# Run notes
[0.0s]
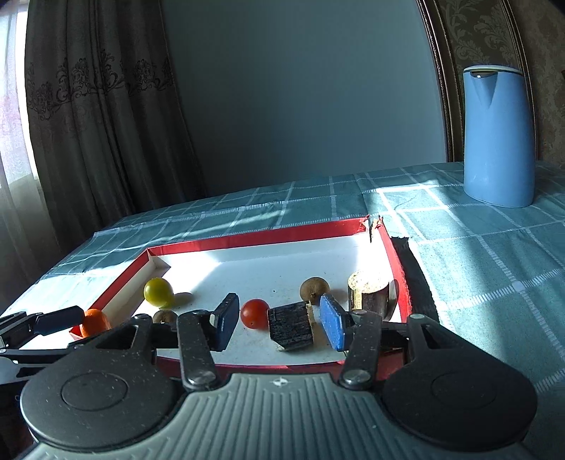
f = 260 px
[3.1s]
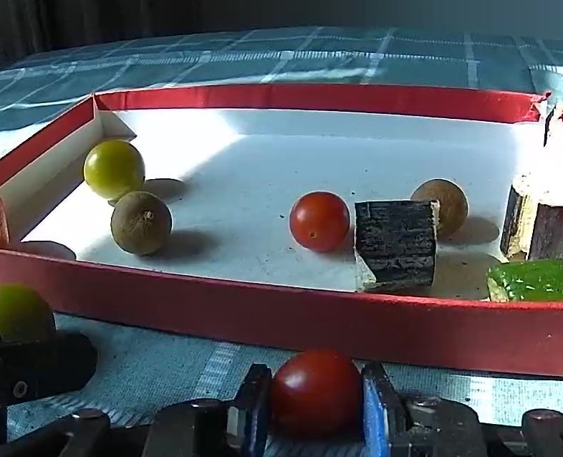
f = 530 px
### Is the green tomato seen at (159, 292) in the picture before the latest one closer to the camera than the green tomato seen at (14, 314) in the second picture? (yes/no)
no

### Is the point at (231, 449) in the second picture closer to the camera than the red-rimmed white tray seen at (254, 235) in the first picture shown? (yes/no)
yes

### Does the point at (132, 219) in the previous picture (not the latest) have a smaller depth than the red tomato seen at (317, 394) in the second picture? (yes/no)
no

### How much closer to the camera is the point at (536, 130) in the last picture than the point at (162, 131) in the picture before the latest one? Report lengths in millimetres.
871 millimeters

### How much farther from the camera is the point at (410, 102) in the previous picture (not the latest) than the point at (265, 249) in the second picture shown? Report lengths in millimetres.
599 millimeters

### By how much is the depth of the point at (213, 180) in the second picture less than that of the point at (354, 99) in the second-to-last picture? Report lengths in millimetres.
637 millimeters

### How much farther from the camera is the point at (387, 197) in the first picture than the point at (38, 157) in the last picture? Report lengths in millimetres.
107 millimeters

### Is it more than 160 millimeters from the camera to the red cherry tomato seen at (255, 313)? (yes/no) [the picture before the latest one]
yes

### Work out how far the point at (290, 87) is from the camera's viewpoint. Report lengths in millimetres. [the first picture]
1019 millimeters

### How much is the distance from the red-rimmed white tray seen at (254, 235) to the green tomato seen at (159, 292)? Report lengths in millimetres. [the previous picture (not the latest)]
135 millimeters

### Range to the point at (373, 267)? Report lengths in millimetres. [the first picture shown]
263 millimeters

